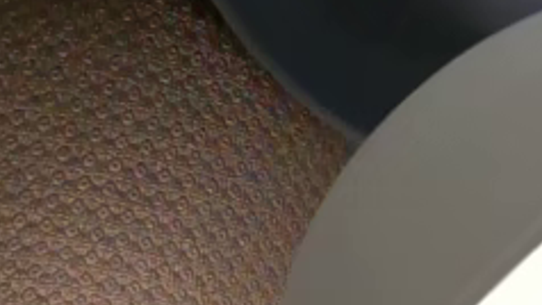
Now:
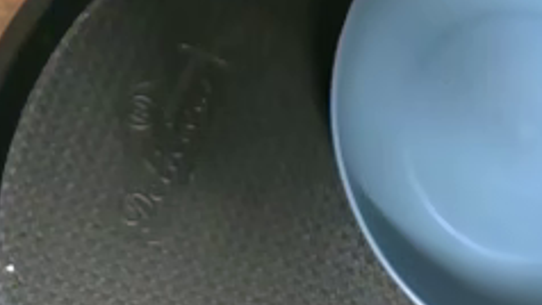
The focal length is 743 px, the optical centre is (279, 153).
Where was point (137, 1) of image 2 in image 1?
out of view
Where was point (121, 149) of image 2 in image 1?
out of view
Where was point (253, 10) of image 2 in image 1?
out of view
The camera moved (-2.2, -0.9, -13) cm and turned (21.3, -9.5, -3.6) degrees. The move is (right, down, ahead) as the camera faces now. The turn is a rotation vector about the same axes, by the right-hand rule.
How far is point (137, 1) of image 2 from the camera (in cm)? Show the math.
Same point in image 1: out of view, so can't triangulate
Estimated depth ≈ 32.4 cm
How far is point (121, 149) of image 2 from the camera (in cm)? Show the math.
Same point in image 1: out of view, so can't triangulate
Estimated depth ≈ 31.6 cm
